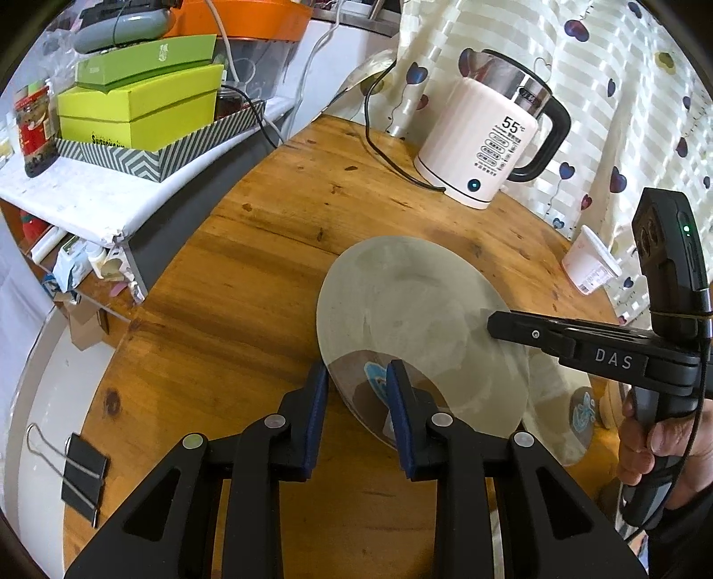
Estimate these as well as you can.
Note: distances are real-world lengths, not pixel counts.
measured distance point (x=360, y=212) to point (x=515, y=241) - 10.4 inches.
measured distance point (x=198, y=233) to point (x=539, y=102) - 17.4 inches.
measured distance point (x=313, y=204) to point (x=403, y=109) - 13.7 inches.
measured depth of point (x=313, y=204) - 9.8 inches.
